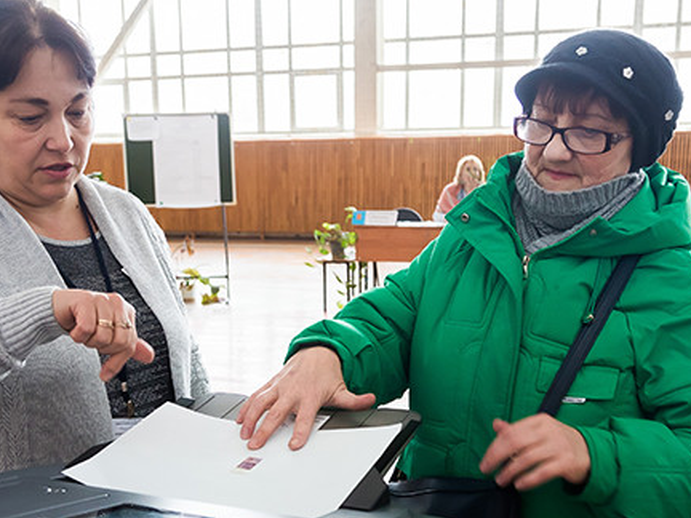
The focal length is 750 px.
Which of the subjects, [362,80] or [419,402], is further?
[362,80]

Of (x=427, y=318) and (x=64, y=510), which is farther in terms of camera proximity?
(x=427, y=318)

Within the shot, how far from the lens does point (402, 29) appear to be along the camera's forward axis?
38.4 ft

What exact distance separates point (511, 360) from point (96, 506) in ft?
1.75

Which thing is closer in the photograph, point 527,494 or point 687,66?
point 527,494

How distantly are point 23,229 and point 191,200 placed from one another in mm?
5690

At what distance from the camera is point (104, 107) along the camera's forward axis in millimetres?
13011

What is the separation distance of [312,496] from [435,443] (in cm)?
37

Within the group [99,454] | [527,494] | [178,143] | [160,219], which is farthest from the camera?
[160,219]

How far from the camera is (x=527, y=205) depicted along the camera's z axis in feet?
3.35

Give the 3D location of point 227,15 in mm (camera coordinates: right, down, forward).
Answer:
(-1924, -3977, 12464)

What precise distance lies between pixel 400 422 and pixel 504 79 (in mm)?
11222

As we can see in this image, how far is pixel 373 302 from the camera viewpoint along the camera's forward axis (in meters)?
1.05

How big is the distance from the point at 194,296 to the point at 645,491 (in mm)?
6458

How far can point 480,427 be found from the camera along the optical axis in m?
0.94

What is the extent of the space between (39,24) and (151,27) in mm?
12432

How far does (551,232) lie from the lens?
3.31 ft

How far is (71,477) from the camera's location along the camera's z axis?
652 mm

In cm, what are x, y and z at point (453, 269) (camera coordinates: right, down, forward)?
(15, 1, 102)

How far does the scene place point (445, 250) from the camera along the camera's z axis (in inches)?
41.5

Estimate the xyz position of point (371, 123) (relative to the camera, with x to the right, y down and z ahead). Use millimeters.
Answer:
(408, -2086, 11764)

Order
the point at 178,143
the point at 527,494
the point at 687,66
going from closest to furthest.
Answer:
the point at 527,494
the point at 178,143
the point at 687,66

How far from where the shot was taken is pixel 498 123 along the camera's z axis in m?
11.5
